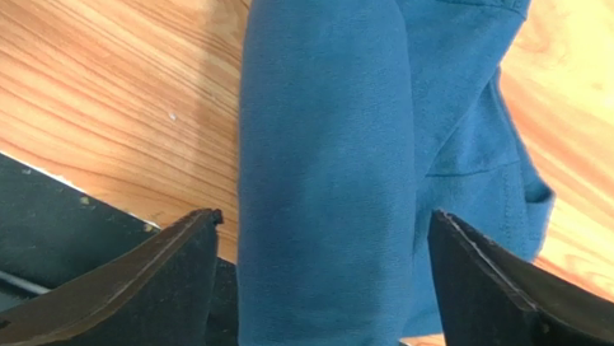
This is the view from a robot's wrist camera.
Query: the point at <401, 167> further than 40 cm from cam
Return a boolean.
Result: False
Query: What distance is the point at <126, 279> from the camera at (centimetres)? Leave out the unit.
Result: 9.9
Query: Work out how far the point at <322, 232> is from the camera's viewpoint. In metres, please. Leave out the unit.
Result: 0.165
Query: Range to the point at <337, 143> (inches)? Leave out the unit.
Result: 6.5
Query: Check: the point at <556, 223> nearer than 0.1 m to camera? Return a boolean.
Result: False
